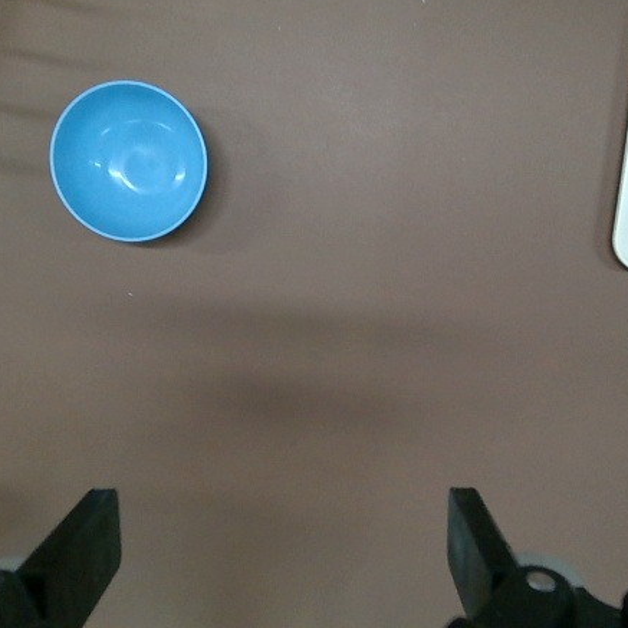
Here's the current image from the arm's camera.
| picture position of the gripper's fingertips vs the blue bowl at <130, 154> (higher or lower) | Lower |
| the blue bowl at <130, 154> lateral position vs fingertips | Left 164 mm |
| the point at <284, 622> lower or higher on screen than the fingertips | Lower |
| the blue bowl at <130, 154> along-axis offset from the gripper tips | 356 mm |
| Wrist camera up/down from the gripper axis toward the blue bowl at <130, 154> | Up |
